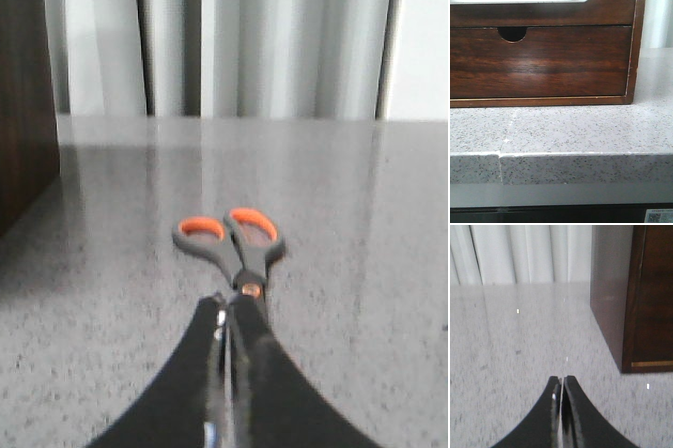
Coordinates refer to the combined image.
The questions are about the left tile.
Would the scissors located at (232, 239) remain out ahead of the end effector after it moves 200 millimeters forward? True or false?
true
